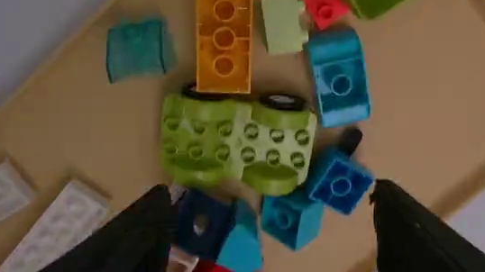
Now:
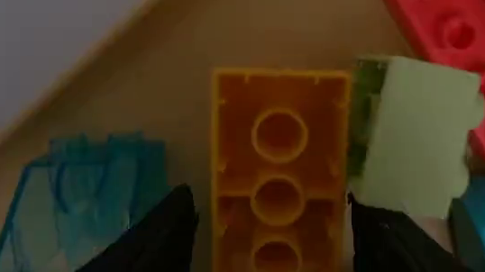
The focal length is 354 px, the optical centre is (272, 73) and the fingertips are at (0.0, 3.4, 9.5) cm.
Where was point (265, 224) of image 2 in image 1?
[219, 49]
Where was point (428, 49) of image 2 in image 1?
out of view
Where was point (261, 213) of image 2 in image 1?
[217, 44]
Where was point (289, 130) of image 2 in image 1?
[229, 8]
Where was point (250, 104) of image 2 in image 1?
out of view
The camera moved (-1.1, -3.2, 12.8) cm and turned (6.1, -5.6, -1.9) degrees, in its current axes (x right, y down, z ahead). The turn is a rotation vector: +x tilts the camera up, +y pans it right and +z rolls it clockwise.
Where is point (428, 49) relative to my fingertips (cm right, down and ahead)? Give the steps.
Match in image 1: out of view, so can't triangulate
Estimated depth ≈ 9.4 cm
Right of the camera = (x - centre x) · depth / focal length = (428 - 272) · 9.4 / 354 = 4.1 cm
Down from the camera = (y - centre y) · depth / focal length = (49 - 73) · 9.4 / 354 = -0.6 cm
From the fingertips = (right, down, depth) - fingertips = (4.1, -0.6, 9.4) - (0.0, 3.4, 9.5) = (4.1, -4.0, -0.1) cm
Between the fingers? no
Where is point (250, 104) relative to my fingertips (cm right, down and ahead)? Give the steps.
Match in image 1: out of view, so can't triangulate
Estimated depth ≈ 8.0 cm
Right of the camera = (x - centre x) · depth / focal length = (250 - 272) · 8.0 / 354 = -0.5 cm
Down from the camera = (y - centre y) · depth / focal length = (104 - 73) · 8.0 / 354 = 0.7 cm
From the fingertips = (right, down, depth) - fingertips = (-0.5, 0.7, 8.0) - (0.0, 3.4, 9.5) = (-0.5, -2.7, -1.5) cm
Between the fingers? no
